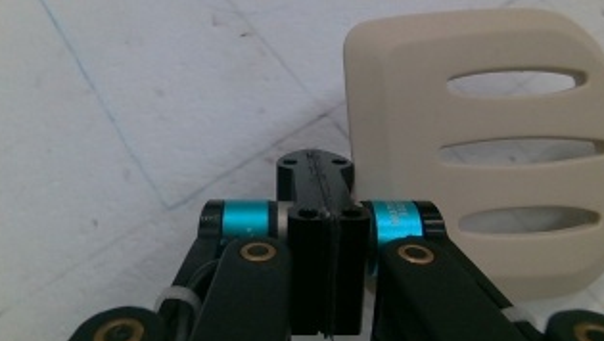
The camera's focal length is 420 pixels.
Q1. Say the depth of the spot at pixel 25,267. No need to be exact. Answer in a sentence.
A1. In camera coordinates, the spot at pixel 25,267 has a depth of 5 inches.

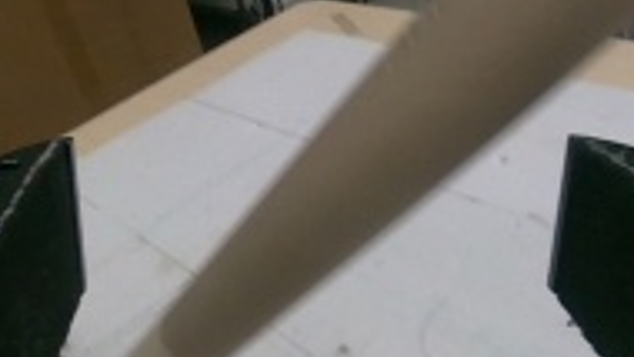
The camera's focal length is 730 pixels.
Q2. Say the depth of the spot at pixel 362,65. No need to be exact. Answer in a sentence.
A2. In camera coordinates, the spot at pixel 362,65 has a depth of 22 inches.

